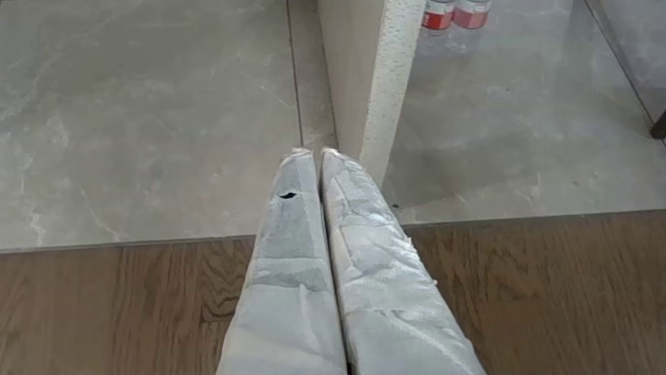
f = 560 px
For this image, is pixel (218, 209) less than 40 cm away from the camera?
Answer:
no
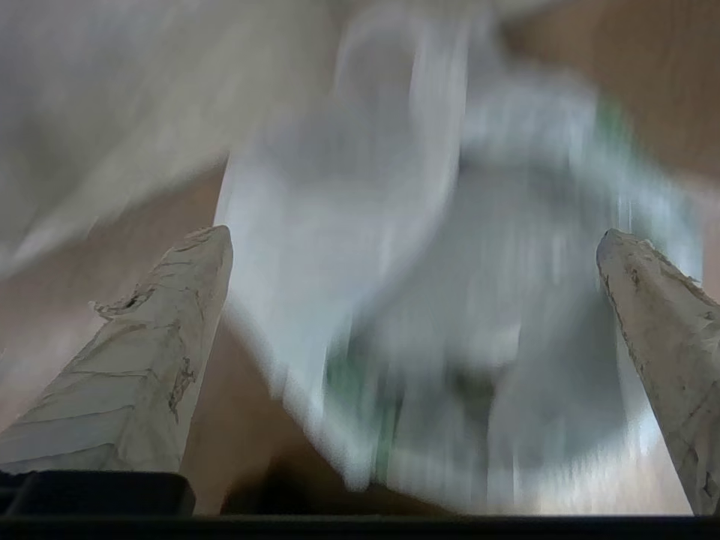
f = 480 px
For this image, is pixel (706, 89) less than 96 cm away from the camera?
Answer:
yes
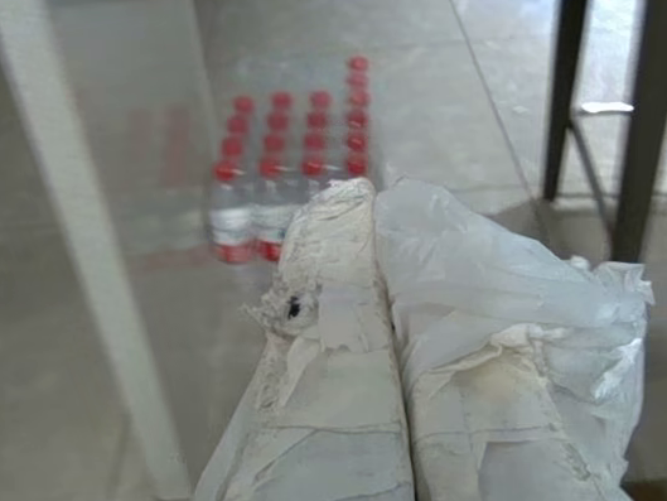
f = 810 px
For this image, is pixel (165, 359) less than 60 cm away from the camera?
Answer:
no
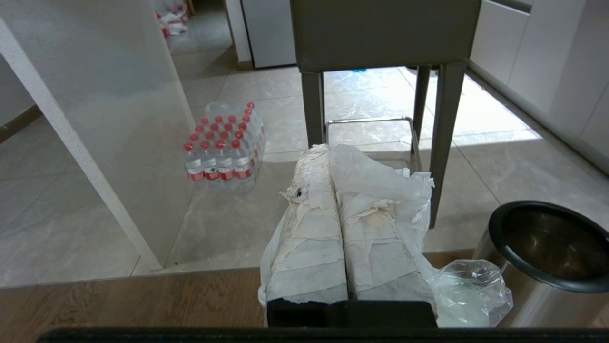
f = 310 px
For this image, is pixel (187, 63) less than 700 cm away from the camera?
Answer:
yes
